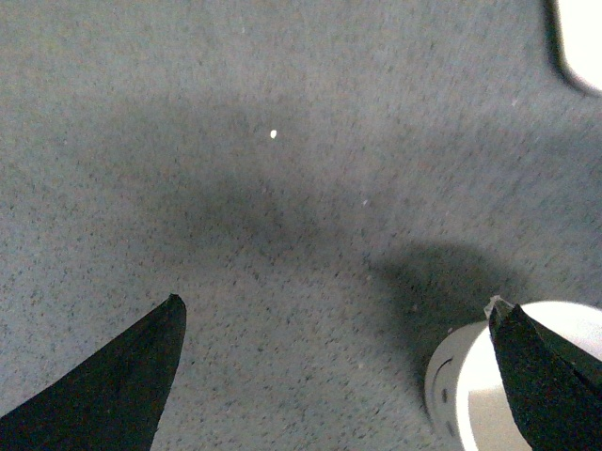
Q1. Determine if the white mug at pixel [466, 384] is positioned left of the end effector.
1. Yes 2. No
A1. 2.

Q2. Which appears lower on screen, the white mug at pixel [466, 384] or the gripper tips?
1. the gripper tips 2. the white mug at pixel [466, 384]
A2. 2.

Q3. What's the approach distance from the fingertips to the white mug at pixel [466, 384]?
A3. 2.5 centimeters

